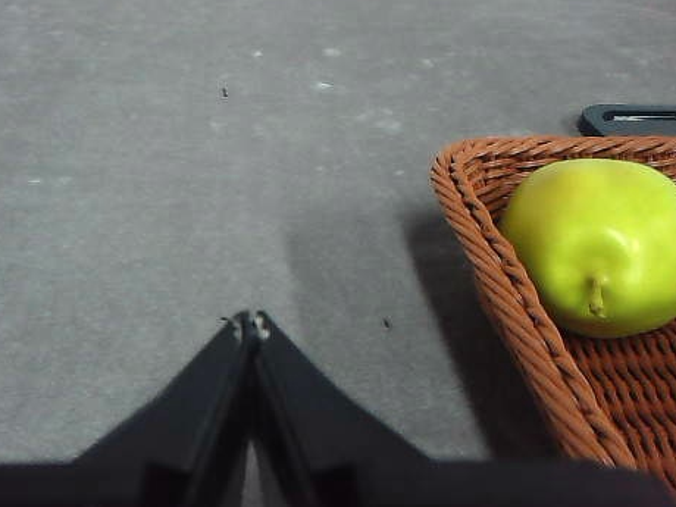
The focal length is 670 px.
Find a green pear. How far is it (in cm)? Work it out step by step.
Location: (606, 243)
Edges: (560, 160), (661, 326)
Size in pixels = sqrt((661 - 560)^2 + (326 - 160)^2) = 194 px
Physical size: about 7.1 cm
Depth = focal length * physical size / size in pixels = 670 * 7.1 / 194 = 24.5 cm
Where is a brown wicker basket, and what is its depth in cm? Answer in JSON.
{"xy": [504, 272], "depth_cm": 23.1}
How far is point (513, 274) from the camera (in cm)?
22.9
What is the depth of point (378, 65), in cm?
55.0
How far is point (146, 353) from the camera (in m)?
0.283
